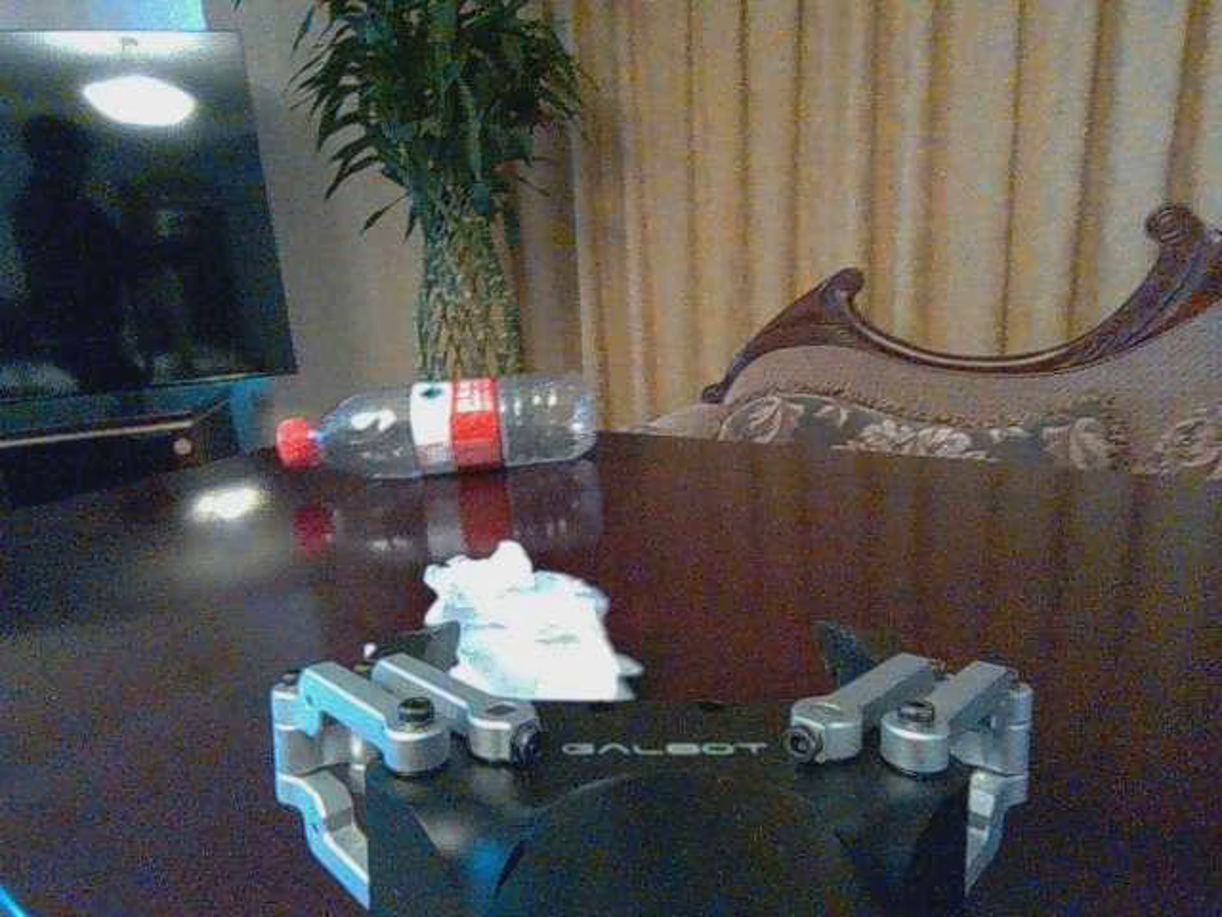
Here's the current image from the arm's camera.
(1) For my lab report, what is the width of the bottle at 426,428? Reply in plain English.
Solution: The real-world width of the bottle at 426,428 is close to 2.3 inches.
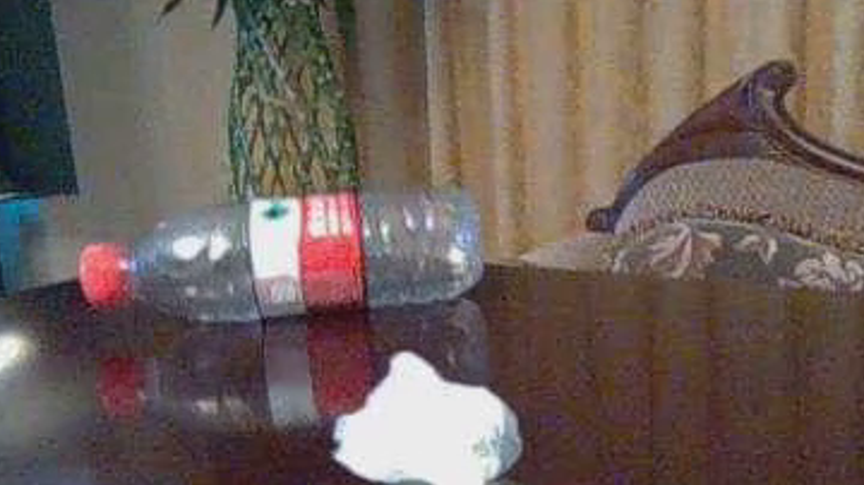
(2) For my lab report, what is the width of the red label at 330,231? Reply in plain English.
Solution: The real-world width of the red label at 330,231 is close to 1.2 inches.
